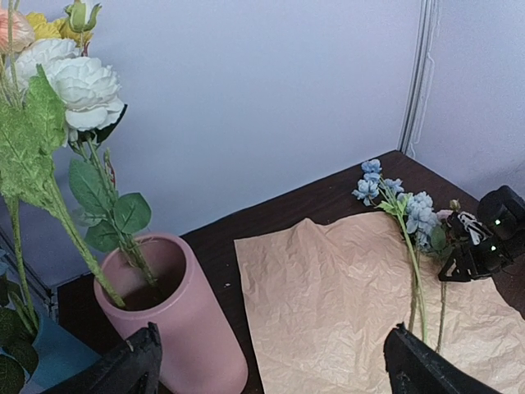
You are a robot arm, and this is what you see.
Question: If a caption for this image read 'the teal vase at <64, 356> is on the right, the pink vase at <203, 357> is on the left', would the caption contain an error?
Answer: yes

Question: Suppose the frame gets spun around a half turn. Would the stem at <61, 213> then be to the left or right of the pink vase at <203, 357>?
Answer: right

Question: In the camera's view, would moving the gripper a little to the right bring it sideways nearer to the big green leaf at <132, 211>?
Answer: no

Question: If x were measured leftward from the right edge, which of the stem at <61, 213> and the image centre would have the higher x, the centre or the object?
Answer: the object

